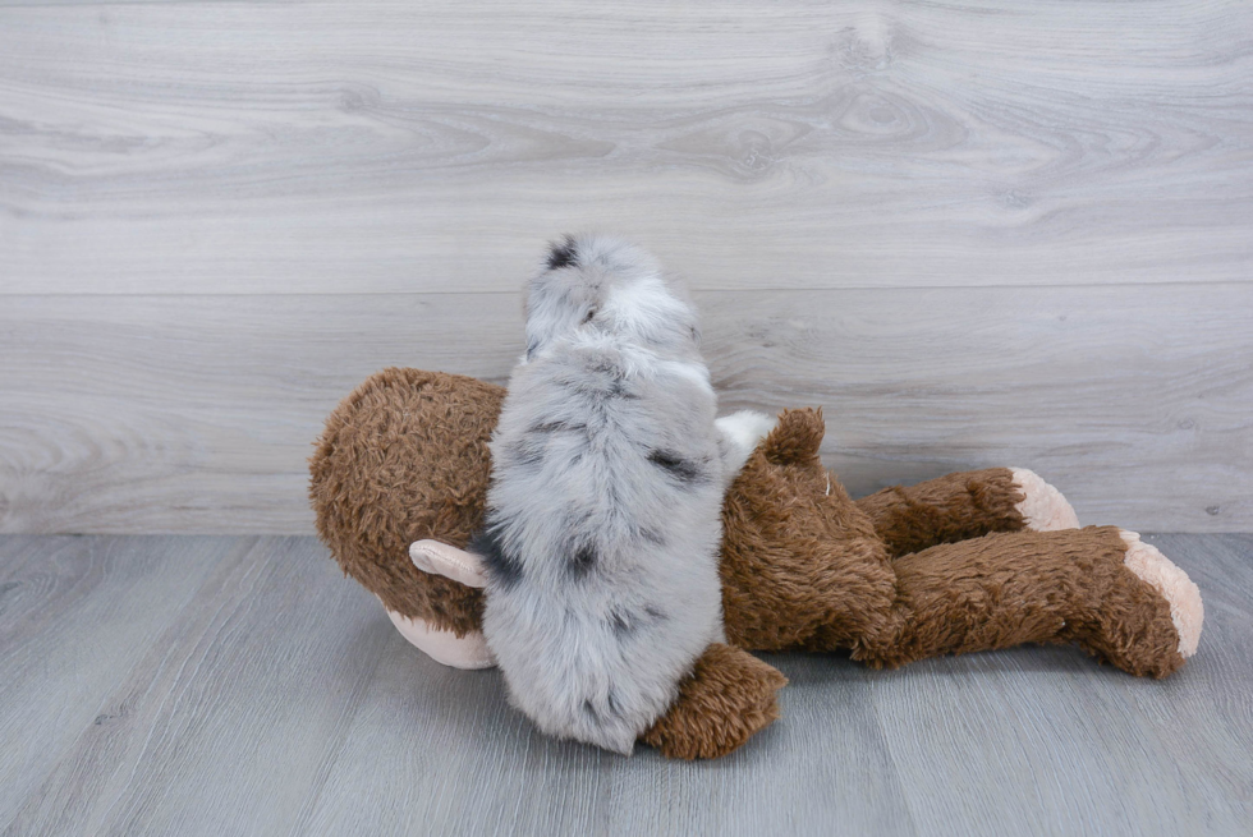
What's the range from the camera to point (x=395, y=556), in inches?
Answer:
Roughly 23.8 in.
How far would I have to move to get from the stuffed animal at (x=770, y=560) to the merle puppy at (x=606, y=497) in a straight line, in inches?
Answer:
I'd say 4.7 in.
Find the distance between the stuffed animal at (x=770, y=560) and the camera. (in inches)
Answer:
Around 24.8 in.
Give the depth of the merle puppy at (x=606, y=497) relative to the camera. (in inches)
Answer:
I'd say 21.9 in.
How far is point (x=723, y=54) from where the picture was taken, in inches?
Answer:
27.8 in, roughly.
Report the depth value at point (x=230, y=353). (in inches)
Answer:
Roughly 30.6 in from the viewpoint.
